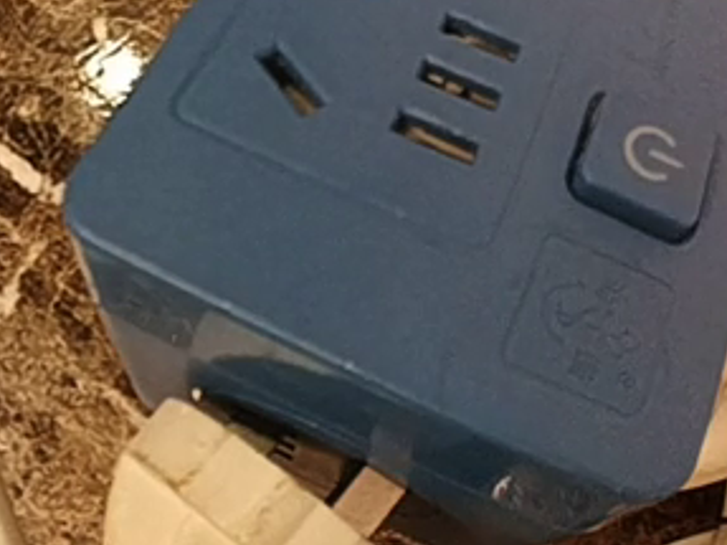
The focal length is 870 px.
pixel 8,224 observed depth:
0.193 m
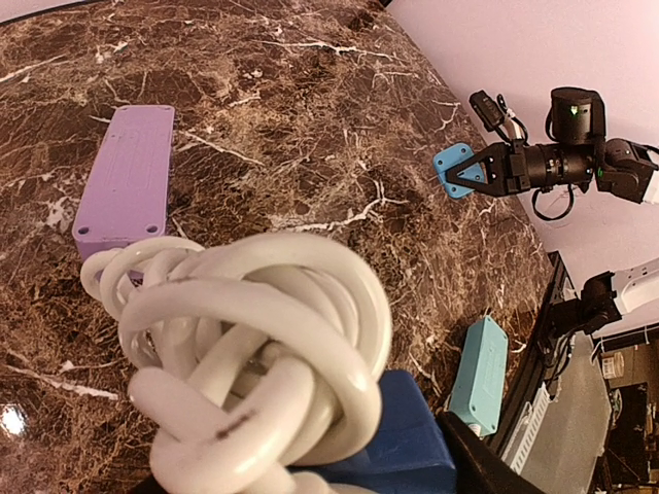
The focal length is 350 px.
pixel 206,63 observed depth:
0.333 m
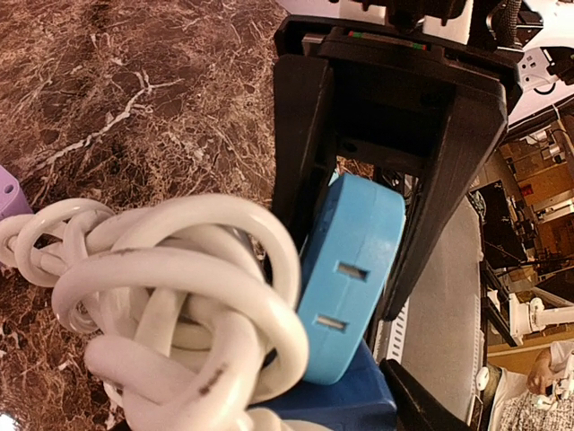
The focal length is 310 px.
pixel 523,241 observed depth:
3.074 m
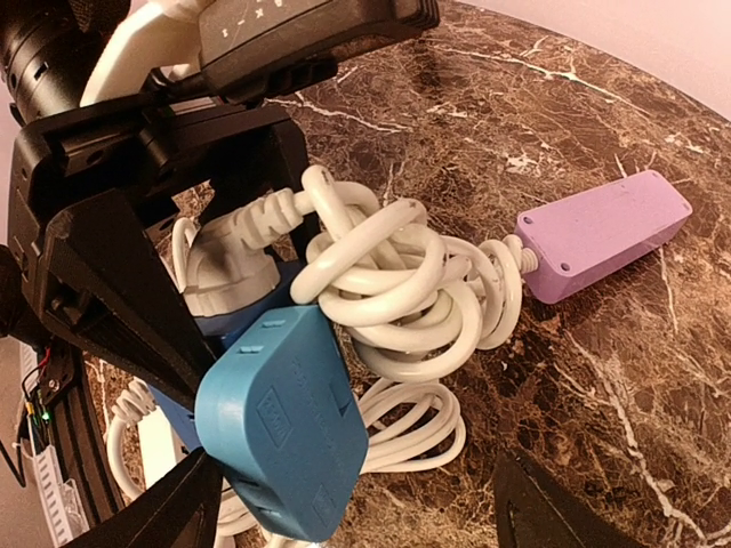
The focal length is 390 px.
pixel 75,238 observed depth:
0.071 m
